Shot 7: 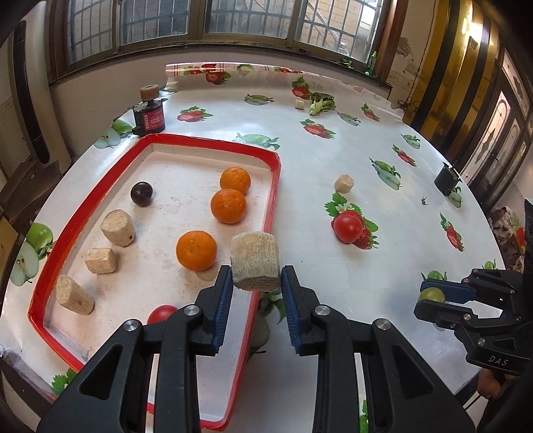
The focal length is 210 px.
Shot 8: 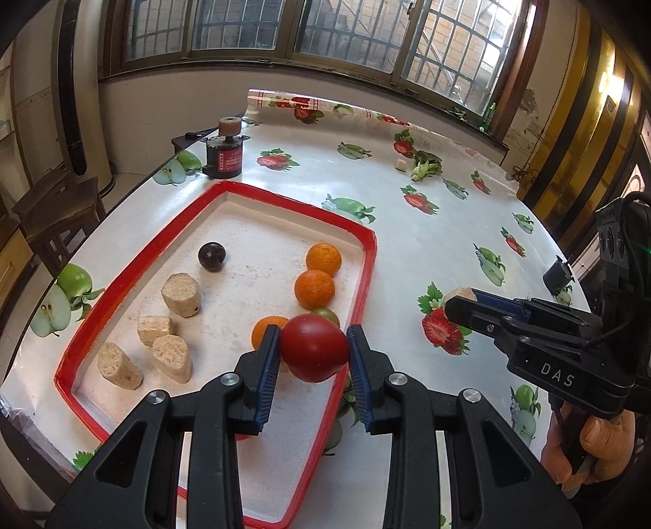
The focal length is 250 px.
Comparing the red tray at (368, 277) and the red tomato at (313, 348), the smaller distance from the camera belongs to the red tomato.
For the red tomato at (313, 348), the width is thirty millimetres.
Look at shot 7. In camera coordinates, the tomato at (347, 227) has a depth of two hundred seven millimetres.
